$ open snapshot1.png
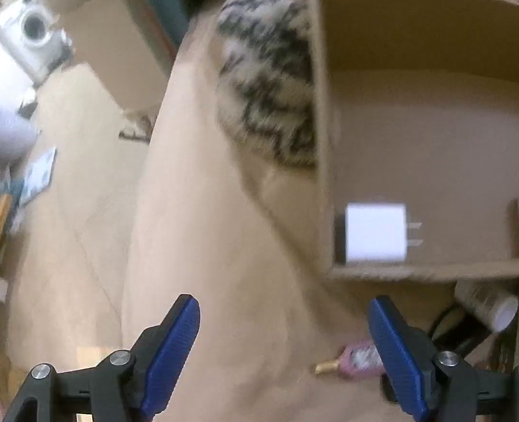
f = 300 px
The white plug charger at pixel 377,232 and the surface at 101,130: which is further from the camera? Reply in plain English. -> That's the surface at 101,130.
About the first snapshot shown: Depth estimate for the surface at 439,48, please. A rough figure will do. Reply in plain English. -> 19 centimetres.
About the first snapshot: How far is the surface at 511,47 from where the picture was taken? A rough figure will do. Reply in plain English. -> Depth: 15 centimetres.
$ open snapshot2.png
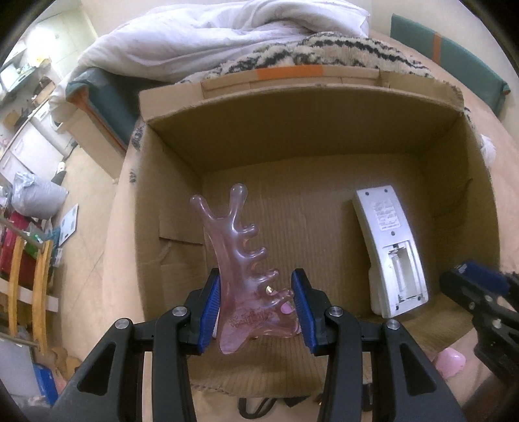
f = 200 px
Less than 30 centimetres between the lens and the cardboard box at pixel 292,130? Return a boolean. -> true
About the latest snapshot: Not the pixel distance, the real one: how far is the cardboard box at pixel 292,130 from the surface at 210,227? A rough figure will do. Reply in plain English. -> It comes to 10 centimetres.
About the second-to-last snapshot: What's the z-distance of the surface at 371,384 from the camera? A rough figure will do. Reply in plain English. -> Looks like 16 centimetres.
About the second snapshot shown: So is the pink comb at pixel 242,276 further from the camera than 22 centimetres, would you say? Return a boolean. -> false
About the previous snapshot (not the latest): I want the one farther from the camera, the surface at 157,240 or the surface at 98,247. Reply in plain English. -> Looks like the surface at 98,247.
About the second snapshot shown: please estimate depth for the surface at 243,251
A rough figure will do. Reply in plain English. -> Its depth is about 11 centimetres.
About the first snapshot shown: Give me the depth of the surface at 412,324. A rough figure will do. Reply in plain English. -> The camera is 17 centimetres from the surface at 412,324.
